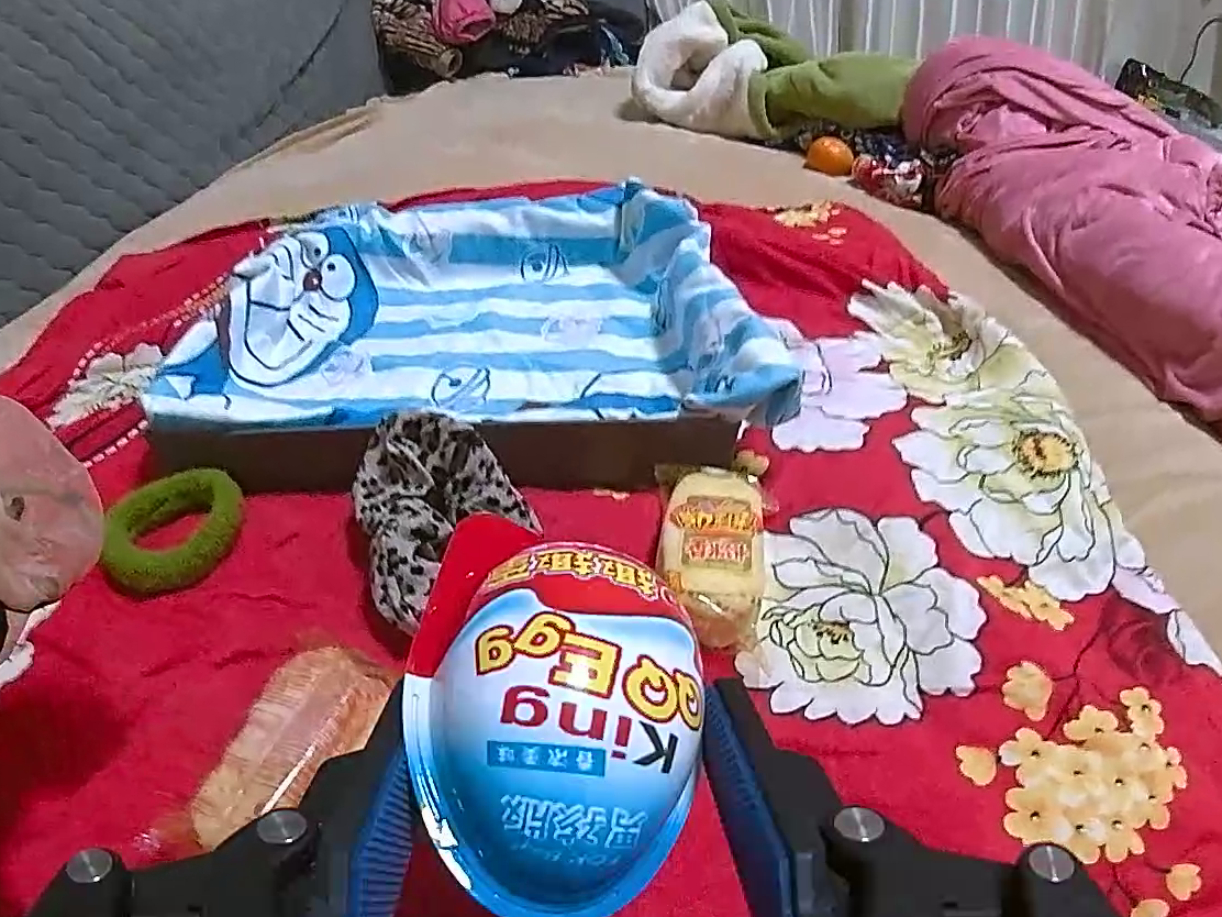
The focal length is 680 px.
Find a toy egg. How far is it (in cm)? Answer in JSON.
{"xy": [552, 738], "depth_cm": 8.7}
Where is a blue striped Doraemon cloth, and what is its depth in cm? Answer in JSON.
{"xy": [569, 306], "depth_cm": 43.4}
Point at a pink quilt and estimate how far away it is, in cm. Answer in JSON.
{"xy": [1040, 126], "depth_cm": 55.1}
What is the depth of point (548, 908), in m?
0.09
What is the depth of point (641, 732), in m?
0.09
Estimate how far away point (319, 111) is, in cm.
121.2
